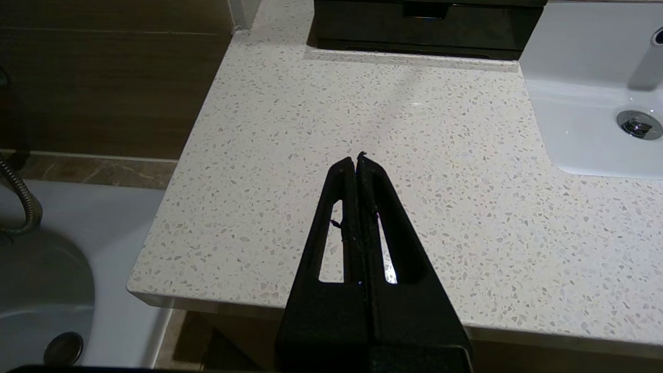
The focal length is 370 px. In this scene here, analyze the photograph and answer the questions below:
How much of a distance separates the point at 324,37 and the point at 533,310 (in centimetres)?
32.8

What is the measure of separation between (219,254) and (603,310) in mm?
261

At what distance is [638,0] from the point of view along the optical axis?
46.7 centimetres

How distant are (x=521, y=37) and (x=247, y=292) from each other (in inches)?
13.99

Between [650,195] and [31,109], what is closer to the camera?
[650,195]

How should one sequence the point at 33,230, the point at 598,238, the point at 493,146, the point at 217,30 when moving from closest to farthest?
the point at 598,238 → the point at 493,146 → the point at 217,30 → the point at 33,230

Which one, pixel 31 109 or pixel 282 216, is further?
pixel 31 109

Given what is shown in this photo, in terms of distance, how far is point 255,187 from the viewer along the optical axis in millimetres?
307

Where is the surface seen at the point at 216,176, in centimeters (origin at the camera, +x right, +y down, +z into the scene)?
(-9.9, -0.9, 31.5)

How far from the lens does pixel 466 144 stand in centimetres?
32.4

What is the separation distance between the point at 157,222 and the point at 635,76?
616mm

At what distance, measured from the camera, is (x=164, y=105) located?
21.27 inches

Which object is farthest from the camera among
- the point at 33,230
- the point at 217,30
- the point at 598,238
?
the point at 33,230

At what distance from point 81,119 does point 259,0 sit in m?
0.355

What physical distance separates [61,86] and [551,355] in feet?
2.202

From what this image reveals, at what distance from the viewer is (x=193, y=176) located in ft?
1.036

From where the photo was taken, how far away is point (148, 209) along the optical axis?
0.566m

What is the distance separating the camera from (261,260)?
26.8 cm

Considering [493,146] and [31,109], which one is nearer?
[493,146]

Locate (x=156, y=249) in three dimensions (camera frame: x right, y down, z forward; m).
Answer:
(-0.134, 0.048, 0.277)

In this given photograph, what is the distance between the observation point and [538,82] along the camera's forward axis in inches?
20.71

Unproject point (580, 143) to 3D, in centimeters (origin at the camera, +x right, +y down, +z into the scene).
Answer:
(29.1, -5.0, 42.9)

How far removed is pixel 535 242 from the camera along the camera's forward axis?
262 mm
